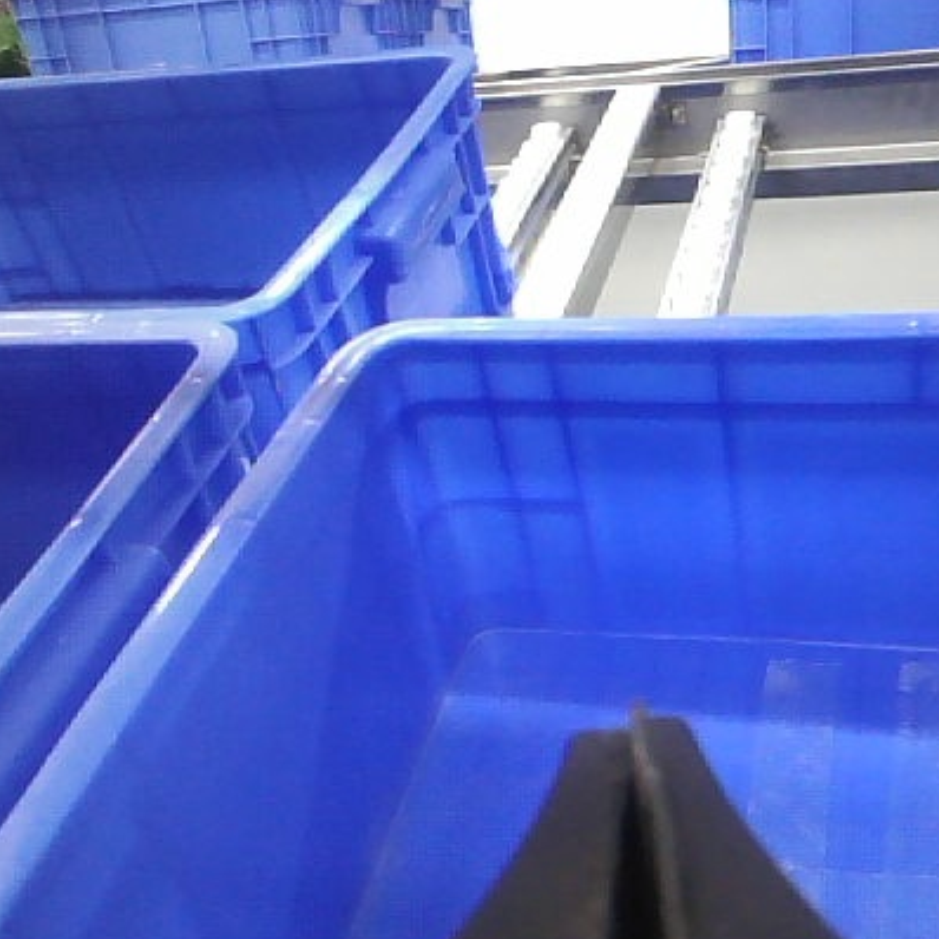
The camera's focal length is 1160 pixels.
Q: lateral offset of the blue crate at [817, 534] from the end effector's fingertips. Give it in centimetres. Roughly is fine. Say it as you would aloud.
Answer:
right eight centimetres
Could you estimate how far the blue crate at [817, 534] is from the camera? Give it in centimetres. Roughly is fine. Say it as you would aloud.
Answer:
forty-seven centimetres
